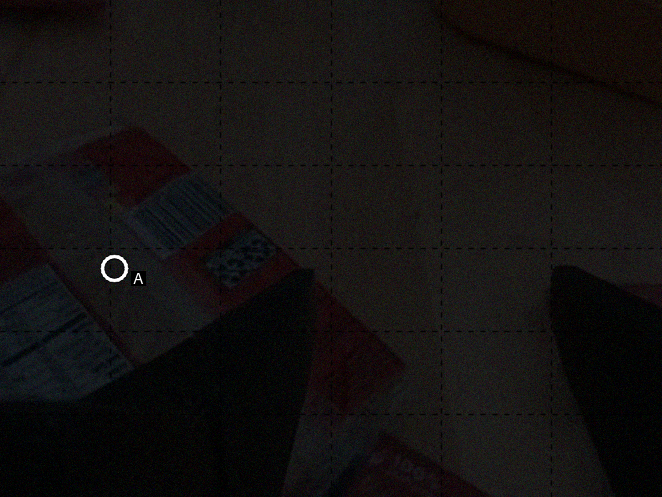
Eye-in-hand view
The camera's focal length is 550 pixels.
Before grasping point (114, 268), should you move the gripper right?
no
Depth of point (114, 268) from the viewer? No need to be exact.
18 centimetres
